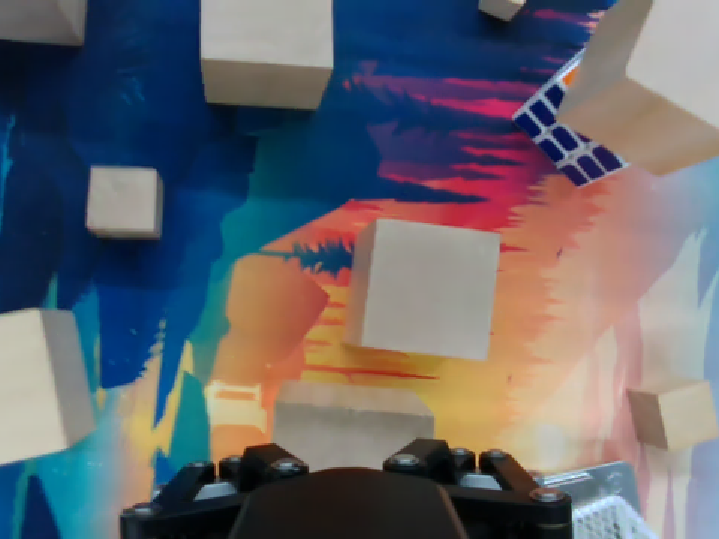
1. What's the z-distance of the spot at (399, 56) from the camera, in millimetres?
375mm.
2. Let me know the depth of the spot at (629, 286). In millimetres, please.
387mm.
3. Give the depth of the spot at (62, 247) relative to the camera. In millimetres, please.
337mm.
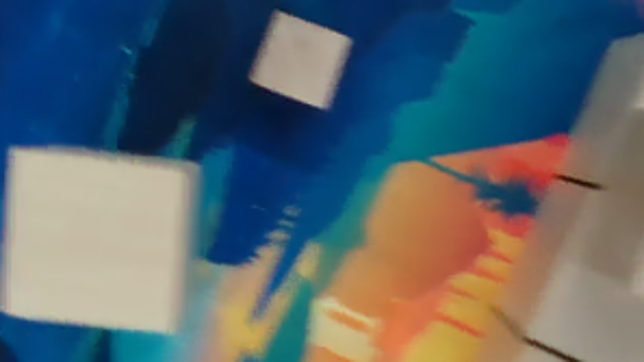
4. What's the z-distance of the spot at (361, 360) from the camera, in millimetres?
414mm.
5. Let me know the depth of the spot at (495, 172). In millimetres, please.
410mm.
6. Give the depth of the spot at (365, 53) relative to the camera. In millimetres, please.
405mm.
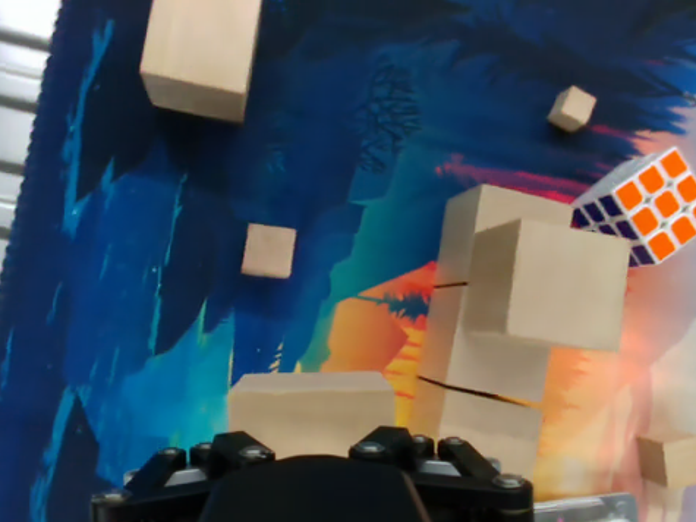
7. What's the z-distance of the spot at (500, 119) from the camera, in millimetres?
462mm.
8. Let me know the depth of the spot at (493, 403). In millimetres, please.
389mm.
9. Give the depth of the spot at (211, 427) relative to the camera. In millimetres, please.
416mm.
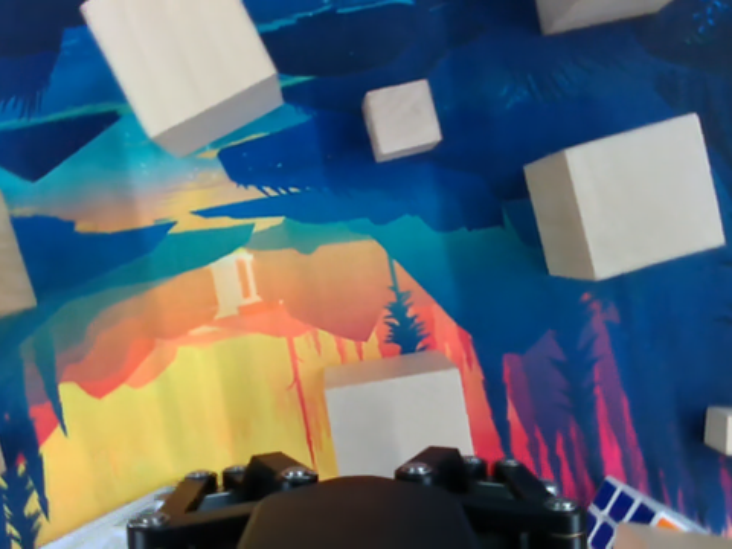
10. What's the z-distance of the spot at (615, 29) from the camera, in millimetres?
354mm.
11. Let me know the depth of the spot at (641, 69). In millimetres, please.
355mm.
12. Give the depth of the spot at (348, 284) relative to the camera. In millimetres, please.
351mm.
